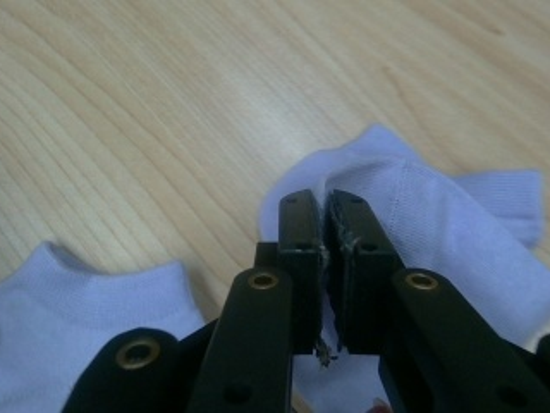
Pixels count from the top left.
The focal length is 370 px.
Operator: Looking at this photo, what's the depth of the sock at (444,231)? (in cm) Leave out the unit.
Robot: 12.9
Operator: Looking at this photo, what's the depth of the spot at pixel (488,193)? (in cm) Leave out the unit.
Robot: 13.9
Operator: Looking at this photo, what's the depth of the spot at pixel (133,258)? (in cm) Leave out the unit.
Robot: 14.2
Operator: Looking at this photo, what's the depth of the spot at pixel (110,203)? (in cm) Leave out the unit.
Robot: 15.0
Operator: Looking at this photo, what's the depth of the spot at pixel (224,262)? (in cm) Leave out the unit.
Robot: 14.1
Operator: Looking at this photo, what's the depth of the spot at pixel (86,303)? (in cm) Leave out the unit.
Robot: 13.0
